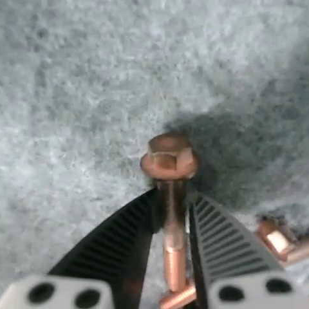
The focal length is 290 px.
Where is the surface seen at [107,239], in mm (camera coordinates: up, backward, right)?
(-28, -98, -15)

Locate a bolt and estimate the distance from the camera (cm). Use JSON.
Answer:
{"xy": [169, 157], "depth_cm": 10.5}

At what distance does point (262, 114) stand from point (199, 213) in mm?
45

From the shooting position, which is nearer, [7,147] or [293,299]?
[293,299]

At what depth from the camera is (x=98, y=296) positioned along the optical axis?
0.245ft

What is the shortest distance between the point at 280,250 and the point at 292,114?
0.063 m

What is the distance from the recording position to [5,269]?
0.157 m

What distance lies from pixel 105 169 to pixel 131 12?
0.062m

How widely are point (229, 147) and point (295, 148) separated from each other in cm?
2.7

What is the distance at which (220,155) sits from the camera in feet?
0.393

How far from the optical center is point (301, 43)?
0.098 m

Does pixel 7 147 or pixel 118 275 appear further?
pixel 7 147

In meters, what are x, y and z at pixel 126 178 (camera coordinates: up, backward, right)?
(-0.011, -0.128, -0.012)

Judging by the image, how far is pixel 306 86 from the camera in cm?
10.4

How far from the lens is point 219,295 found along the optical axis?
0.073 m

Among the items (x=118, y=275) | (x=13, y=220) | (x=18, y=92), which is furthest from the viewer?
(x=13, y=220)

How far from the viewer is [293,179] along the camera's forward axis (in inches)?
4.79

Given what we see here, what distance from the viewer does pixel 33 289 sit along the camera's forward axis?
3.00 inches
